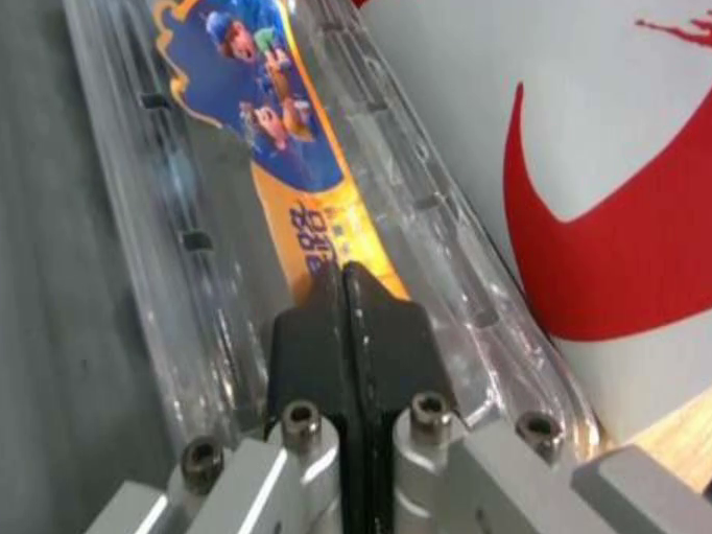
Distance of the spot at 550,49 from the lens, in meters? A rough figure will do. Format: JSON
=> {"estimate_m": 0.23}
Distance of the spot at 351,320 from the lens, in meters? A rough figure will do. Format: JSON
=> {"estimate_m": 0.13}
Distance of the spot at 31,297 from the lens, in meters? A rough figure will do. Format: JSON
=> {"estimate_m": 0.11}
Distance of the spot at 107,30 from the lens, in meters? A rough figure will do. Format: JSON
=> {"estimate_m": 0.16}
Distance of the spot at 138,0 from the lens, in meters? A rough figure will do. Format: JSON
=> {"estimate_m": 0.18}
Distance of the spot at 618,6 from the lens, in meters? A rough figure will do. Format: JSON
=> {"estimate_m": 0.22}
